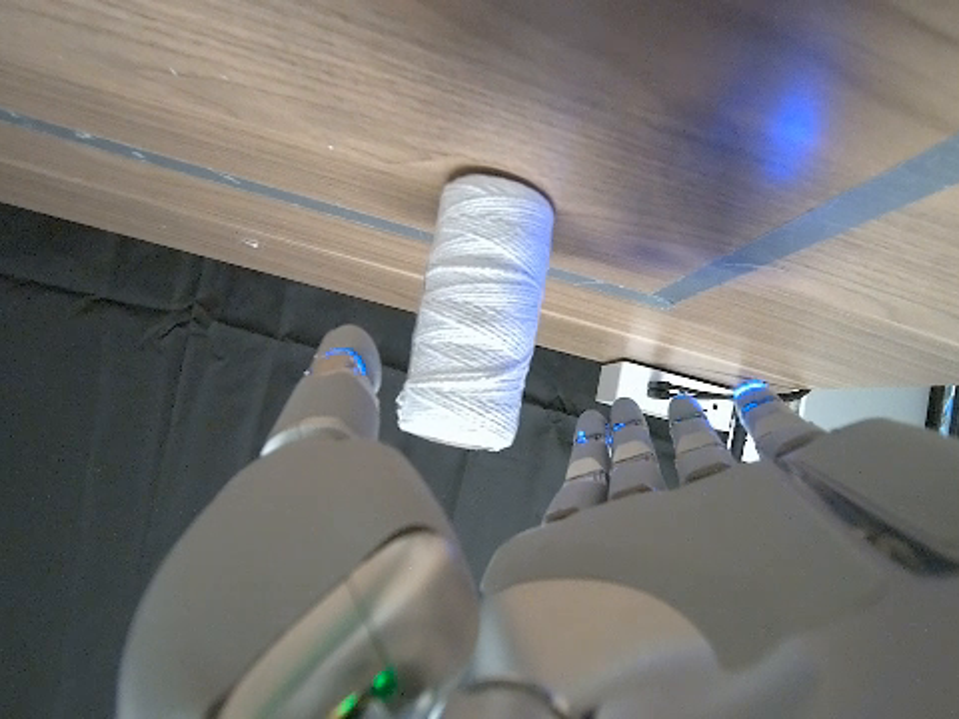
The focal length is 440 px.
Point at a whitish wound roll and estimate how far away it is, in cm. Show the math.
Pixel: (490, 252)
Opposite edges: (422, 300), (535, 323)
Span in the image = √((535 − 422)² + (323 − 300)²) = 115 px
Real span ≈ 4.6 cm
Depth = focal length × real span / span in the image = 440 × 4.6 / 115 = 17.6 cm
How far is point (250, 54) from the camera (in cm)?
14.2
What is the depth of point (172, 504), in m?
0.59
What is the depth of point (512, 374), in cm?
17.6
